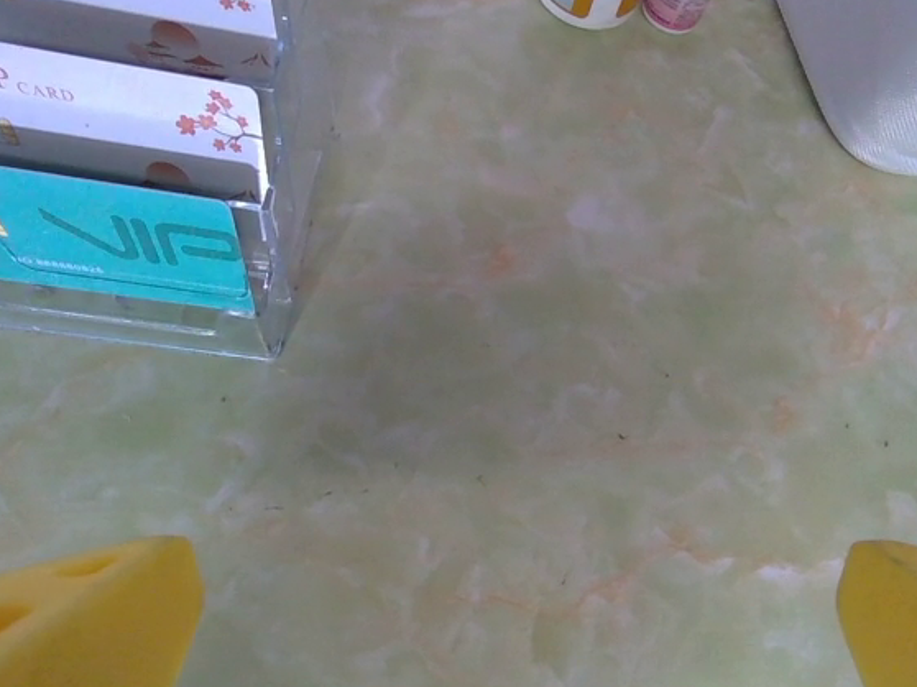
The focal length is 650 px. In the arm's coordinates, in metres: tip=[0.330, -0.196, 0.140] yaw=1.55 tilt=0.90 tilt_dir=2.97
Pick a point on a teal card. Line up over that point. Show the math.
Teal card: at (68, 232)
Spot straight below the gripper: (448, 558)
Error right in the image ≈ -0.122 m
Error up in the image ≈ 0.087 m
Image right, in the arm's axes = (cos(yaw), sin(yaw)) = (cos(1.55), sin(1.55)) = (0.021, 1.000)
Image up, in the arm's axes = (-sin(yaw), cos(yaw)) = (-1.000, 0.021)
Move = error right × image right + error up × image up = -0.122 × (0.021, 1.000) + 0.087 × (-1.000, 0.021) = (-0.090, -0.120) m
Goal = tip + move = (0.330, -0.196) + (-0.090, -0.120) = (0.240, -0.316) m
Length of the move = √((-0.090)² + (-0.120)²) = 0.150 m
Already lined up (within 0.02 m)? 0.150 ≥ 0.02, so no
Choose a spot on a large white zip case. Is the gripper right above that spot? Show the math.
Large white zip case: at (911, 27)
Spot straight below the gripper: (448, 558)
Error right in the image ≈ 0.159 m
Error up in the image ≈ 0.189 m
Image right, in the arm's axes = (cos(yaw), sin(yaw)) = (cos(1.55), sin(1.55)) = (0.021, 1.000)
Image up, in the arm's axes = (-sin(yaw), cos(yaw)) = (-1.000, 0.021)
Move = error right × image right + error up × image up = 0.159 × (0.021, 1.000) + 0.189 × (-1.000, 0.021) = (-0.186, 0.163) m
Goal = tip + move = (0.330, -0.196) + (-0.186, 0.163) = (0.144, -0.033) m
Length of the move = √((-0.186)² + 0.163²) = 0.247 m
Lined up (within 0.02 m)? 0.247 ≥ 0.02, so no
